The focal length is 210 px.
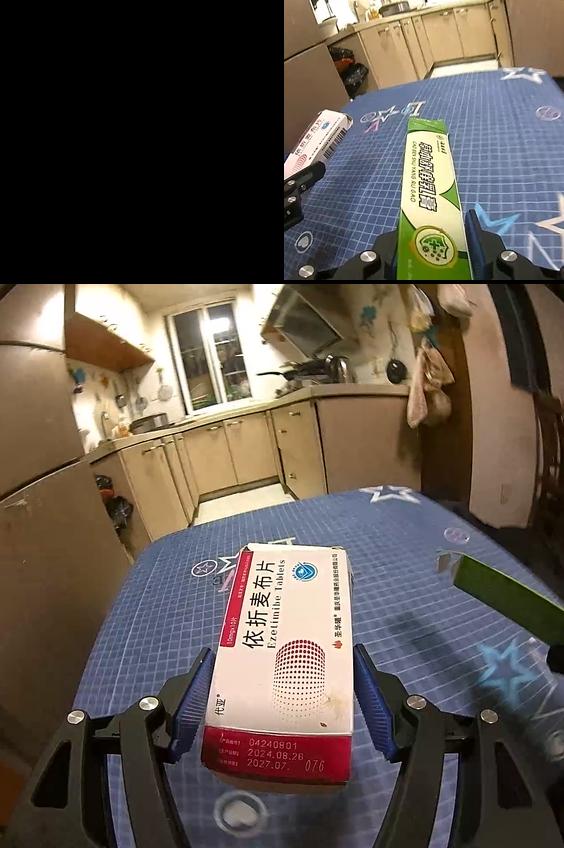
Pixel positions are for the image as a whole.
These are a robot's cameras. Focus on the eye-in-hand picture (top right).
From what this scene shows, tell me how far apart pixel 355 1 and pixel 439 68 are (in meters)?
1.322

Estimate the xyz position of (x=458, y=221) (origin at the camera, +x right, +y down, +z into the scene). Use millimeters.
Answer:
(18, 43, 103)

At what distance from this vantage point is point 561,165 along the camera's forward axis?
210 mm

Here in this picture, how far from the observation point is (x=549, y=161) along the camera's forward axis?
220 mm

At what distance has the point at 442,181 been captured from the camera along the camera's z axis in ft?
0.412

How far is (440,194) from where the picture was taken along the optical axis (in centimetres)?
11.6

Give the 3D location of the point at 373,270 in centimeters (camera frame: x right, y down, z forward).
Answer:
(-2.1, 5.1, 6.9)

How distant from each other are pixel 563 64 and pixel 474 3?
1.610m

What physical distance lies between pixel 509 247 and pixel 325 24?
139.0cm

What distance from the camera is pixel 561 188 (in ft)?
0.608

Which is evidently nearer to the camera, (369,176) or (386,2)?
(369,176)

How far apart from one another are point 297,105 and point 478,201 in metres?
0.669

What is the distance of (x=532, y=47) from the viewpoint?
0.906 m

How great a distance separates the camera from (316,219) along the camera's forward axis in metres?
0.260

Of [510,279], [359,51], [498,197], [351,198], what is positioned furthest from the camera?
[359,51]

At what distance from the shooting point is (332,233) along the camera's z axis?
0.756 ft

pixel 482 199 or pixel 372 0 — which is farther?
pixel 372 0

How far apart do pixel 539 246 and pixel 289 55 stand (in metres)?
0.819

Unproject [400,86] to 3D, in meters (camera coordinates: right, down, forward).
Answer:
(-0.073, -0.164, 0.618)

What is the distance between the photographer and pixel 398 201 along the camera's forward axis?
0.801ft

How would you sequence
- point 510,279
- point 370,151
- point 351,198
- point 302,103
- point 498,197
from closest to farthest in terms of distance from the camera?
1. point 510,279
2. point 498,197
3. point 351,198
4. point 370,151
5. point 302,103

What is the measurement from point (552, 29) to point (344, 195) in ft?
3.722
